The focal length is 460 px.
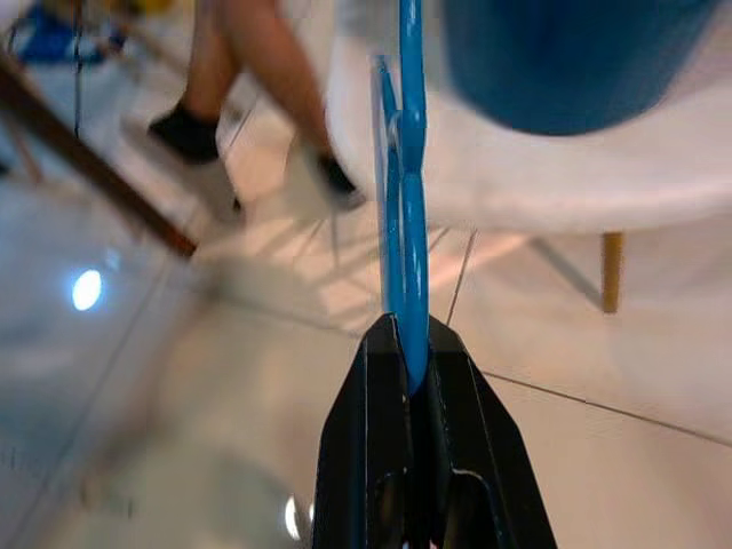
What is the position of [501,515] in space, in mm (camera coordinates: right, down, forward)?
(18, 32, 60)

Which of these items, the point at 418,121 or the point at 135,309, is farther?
the point at 135,309

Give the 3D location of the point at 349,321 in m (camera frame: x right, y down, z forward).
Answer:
(-0.031, 0.097, 0.848)

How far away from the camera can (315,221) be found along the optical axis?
94.6 cm

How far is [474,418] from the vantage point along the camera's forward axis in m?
0.07

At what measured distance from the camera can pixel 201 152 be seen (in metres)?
0.83

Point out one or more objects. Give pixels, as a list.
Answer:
- blue wire hanger (406, 219)

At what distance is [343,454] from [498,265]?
2.638 ft

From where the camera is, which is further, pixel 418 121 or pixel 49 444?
pixel 49 444

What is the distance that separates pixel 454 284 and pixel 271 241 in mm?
374

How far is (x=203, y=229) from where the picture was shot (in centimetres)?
97.1

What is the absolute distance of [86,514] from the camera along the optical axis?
2.623 feet

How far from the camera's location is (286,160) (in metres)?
1.02

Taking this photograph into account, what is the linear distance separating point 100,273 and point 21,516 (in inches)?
17.66

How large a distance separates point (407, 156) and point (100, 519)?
959mm

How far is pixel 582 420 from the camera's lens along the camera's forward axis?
717mm

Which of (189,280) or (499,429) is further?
(189,280)

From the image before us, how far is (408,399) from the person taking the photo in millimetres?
79
